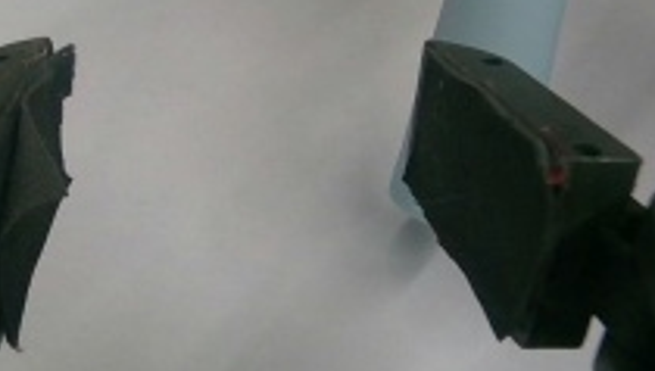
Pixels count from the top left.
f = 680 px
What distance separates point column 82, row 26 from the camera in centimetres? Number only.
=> 20.0
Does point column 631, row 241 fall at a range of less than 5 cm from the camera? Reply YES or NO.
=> NO
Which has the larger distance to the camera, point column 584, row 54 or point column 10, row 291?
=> point column 584, row 54
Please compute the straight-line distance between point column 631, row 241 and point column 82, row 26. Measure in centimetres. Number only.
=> 16.9
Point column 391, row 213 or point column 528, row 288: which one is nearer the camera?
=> point column 528, row 288
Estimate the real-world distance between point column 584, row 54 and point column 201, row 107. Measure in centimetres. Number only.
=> 13.8
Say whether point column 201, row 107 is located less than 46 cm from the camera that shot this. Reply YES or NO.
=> YES
